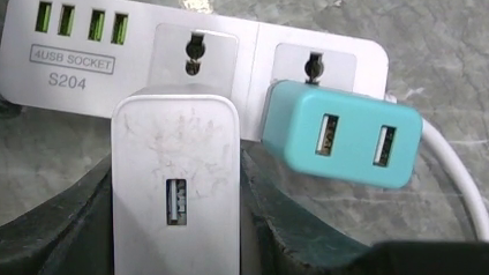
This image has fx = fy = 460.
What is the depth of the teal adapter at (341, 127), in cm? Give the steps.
True size ≈ 2.8 cm
Edge pixels: (331, 177), (349, 94)
Size in the image = sqrt((349 - 331)^2 + (177 - 94)^2) = 85 px
Depth = focal length * true size / size in the image = 460 * 2.8 / 85 = 15.2 cm
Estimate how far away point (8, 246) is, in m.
0.071
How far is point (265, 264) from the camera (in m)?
0.066
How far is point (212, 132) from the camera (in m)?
0.111
